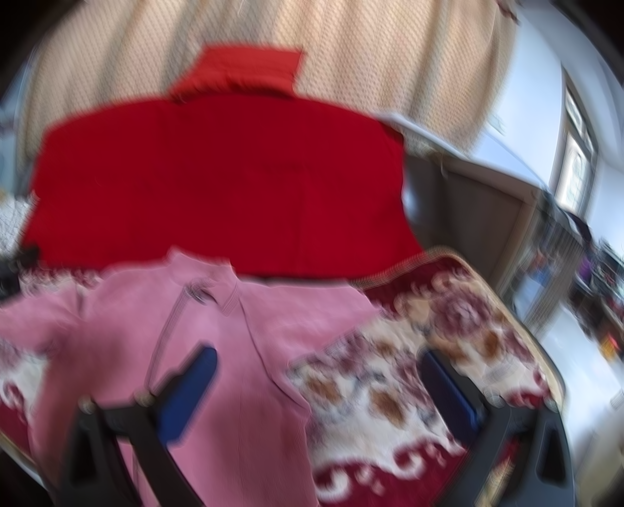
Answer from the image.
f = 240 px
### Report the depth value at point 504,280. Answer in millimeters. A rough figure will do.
589

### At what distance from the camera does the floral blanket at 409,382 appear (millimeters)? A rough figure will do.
343

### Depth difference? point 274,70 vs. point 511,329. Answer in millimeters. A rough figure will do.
258

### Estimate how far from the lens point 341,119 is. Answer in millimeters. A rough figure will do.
634

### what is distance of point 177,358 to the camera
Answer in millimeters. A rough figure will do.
296

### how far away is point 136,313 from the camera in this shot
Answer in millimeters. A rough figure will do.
314

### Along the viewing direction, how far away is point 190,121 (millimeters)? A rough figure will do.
517

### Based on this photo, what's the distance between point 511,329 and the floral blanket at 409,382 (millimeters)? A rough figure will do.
244

